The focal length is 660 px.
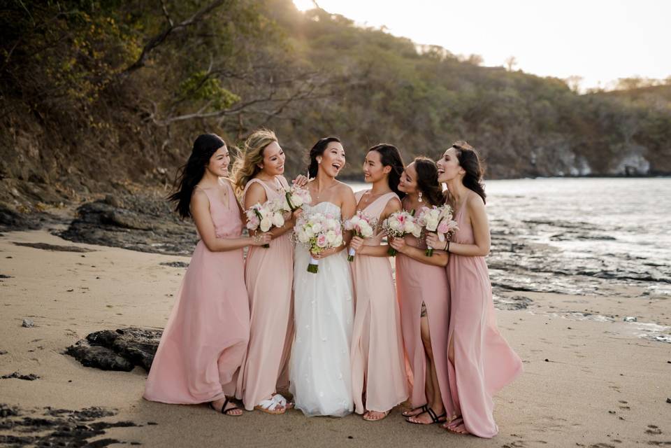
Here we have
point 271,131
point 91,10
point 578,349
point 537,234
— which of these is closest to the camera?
point 271,131

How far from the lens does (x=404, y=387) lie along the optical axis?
5.11m

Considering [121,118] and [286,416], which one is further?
[121,118]

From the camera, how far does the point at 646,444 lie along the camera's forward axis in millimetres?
4609

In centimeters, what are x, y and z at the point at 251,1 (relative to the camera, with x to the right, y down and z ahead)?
(-320, -846, 2495)

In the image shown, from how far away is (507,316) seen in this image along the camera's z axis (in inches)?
357

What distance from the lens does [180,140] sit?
27750mm

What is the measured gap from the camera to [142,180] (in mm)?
23391

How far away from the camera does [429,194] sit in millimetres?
5297

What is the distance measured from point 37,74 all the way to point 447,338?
1664 cm

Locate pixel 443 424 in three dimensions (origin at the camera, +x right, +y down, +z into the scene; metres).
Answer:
(0.79, 1.47, 4.82)

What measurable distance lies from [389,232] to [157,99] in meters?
22.5

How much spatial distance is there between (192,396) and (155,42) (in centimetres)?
1945

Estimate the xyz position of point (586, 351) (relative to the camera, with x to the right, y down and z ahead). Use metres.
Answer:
(2.80, 1.42, 7.32)

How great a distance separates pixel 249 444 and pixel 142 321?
10.7ft

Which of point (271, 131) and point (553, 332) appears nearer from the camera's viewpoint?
point (271, 131)

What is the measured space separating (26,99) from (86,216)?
6426 mm

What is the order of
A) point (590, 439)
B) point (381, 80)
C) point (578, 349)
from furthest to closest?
point (381, 80)
point (578, 349)
point (590, 439)

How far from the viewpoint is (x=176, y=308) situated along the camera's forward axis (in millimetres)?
5082

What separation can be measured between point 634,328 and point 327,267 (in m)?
5.44

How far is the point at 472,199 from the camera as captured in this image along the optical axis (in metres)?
5.03

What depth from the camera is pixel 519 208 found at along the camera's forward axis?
35438mm

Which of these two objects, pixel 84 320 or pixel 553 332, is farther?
pixel 553 332
